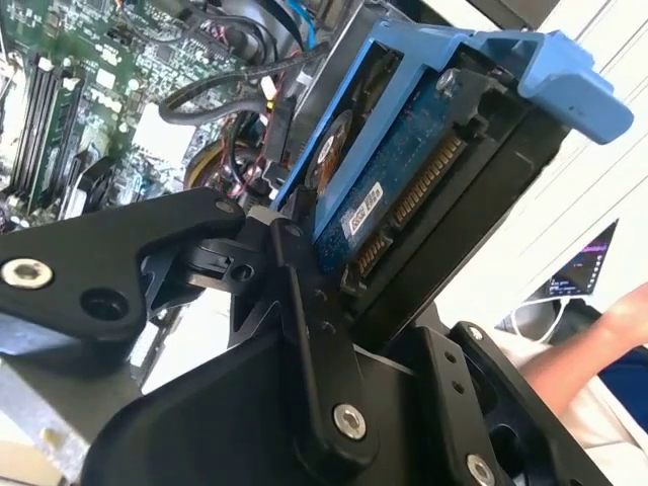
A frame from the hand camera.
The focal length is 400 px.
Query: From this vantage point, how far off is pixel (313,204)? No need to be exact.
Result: 14 centimetres
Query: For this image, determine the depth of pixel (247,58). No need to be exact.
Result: 33 centimetres
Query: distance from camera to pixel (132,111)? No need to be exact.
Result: 35 centimetres
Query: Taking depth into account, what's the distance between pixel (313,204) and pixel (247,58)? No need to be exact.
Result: 24 centimetres
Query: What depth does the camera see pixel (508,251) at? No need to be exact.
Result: 45 centimetres
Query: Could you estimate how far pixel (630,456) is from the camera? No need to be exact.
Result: 57 centimetres
